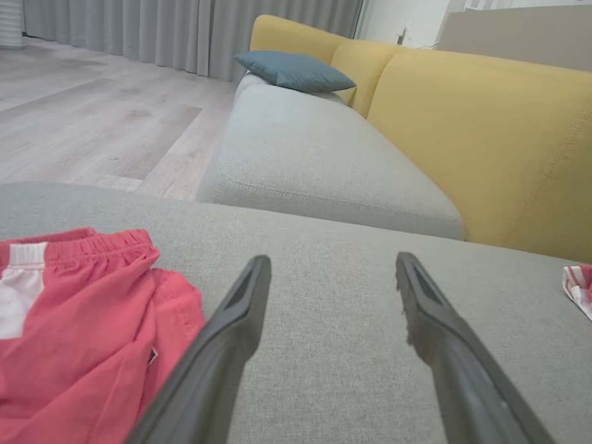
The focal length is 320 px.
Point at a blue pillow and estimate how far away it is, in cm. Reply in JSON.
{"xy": [292, 71], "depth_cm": 150.8}
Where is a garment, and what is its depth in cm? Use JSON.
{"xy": [57, 330], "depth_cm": 14.2}
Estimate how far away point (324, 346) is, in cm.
23.7
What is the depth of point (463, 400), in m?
0.061
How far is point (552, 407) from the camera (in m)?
0.241
